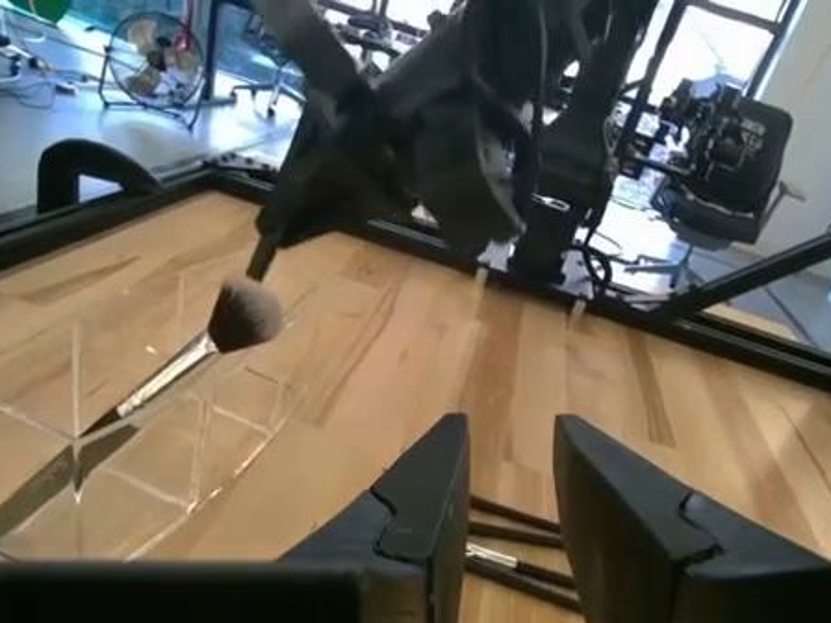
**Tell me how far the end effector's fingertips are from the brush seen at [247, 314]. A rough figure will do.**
17cm.

